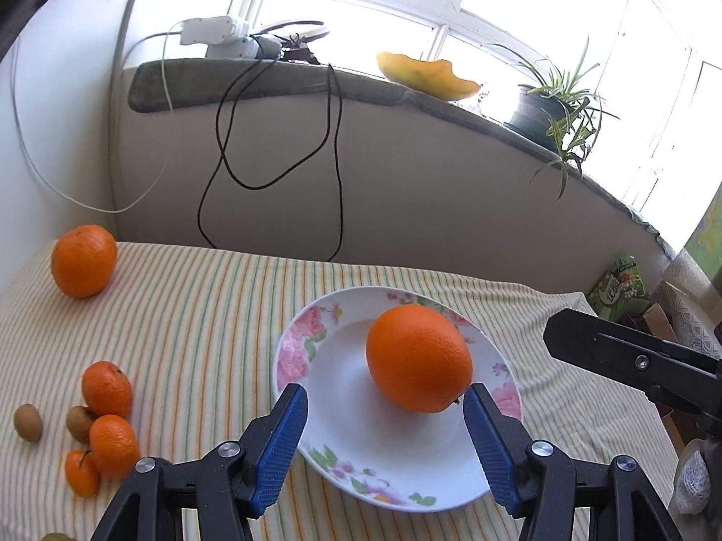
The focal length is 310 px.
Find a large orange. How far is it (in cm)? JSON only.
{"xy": [417, 355], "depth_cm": 17.3}
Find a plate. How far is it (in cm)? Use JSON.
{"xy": [395, 458], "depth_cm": 17.5}
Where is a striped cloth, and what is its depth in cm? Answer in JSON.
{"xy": [193, 323], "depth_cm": 20.2}
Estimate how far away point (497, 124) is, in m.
0.41
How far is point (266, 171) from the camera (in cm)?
38.9
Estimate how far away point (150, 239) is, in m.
0.40
